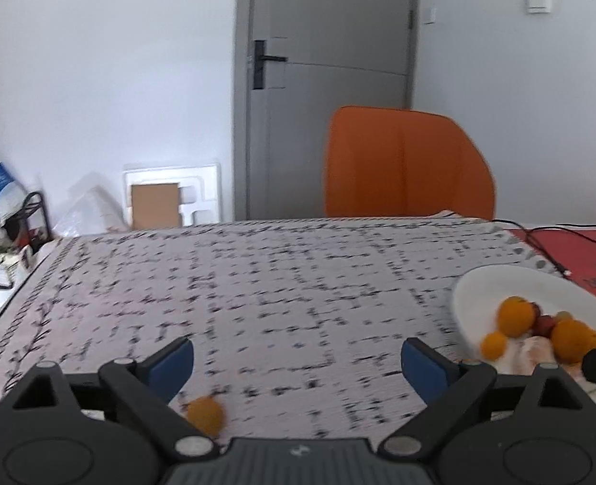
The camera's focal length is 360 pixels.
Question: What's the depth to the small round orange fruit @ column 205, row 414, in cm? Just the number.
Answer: 18.1

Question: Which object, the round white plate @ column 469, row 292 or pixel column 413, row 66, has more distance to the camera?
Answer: pixel column 413, row 66

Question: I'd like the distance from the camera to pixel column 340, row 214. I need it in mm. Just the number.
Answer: 653

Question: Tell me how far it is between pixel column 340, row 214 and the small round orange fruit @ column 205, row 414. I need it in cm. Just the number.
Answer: 51.2

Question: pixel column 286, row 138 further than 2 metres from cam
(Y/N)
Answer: N.

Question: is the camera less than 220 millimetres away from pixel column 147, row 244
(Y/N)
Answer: N.

